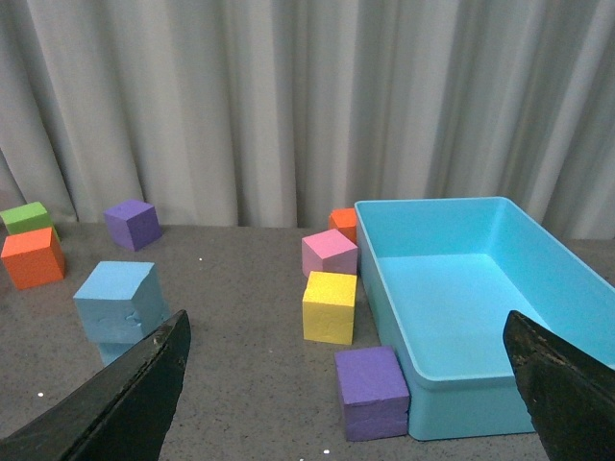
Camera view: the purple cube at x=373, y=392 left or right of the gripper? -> Looks like right.
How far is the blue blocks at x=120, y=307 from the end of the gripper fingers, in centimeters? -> approx 33.4 cm
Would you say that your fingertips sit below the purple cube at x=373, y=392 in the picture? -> No.
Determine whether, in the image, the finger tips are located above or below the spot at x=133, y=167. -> The finger tips appear below the spot at x=133, y=167 in the image.
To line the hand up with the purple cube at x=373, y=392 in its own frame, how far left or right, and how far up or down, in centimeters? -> In the end effector's frame, pointing the fingers straight at the purple cube at x=373, y=392 calls for a shift of 4.9 cm to the right and 22.0 cm down.
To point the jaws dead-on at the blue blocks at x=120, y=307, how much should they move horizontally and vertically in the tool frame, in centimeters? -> You'd move 19.1 cm to the left and 17.7 cm down.
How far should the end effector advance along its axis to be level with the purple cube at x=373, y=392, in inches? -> 5.8 in or so.
